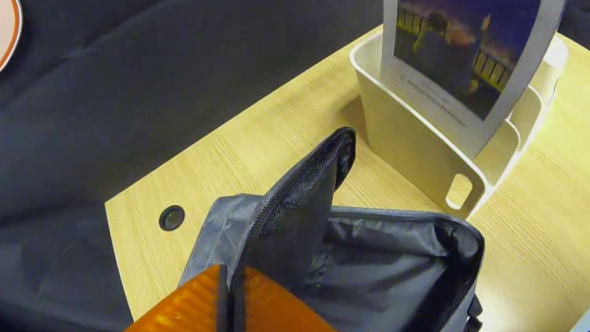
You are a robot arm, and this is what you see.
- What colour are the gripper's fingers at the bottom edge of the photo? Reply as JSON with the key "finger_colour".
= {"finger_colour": "orange"}
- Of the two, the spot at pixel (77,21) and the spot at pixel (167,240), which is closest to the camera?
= spot at pixel (77,21)
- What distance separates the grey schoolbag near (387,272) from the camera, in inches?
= 14.1
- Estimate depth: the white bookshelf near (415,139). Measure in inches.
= 14.2
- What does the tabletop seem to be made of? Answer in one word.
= Wood
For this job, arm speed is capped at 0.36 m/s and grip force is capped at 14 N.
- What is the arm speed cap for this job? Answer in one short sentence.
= The arm speed is capped at 0.36 m/s.
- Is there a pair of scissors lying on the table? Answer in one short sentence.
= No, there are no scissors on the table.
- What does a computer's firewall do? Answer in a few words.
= Blocks unwanted network traffic
